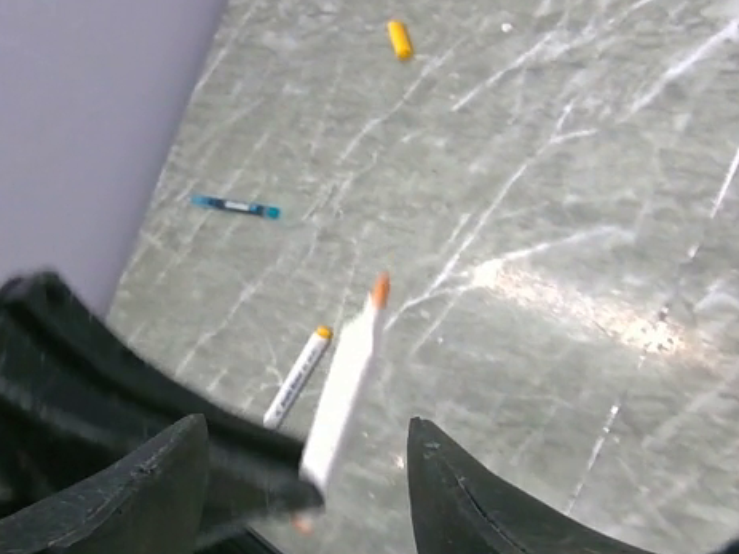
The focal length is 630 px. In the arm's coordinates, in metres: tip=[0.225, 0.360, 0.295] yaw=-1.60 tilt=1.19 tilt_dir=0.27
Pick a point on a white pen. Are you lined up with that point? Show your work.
White pen: pixel (320, 337)
Where the gripper would land if it went straight down: (607, 471)
Error right in the picture ≈ -0.203 m
Error up in the picture ≈ 0.108 m
Picture right, in the arm's axes = (cos(yaw), sin(yaw)) = (cos(-1.60), sin(-1.60)) = (-0.029, -1.000)
Picture up, in the arm's axes = (-sin(yaw), cos(yaw)) = (1.000, -0.029)
Move = error right · picture right + error up · picture up = -0.203 · (-0.029, -1.000) + 0.108 · (1.000, -0.029) = (0.114, 0.200) m
Target = tip + move = (0.225, 0.360) + (0.114, 0.200) = (0.339, 0.560) m
Distance to move = √(0.114² + 0.200²) = 0.230 m
Lined up (within 0.02 m)? 0.230 ≥ 0.02, so no
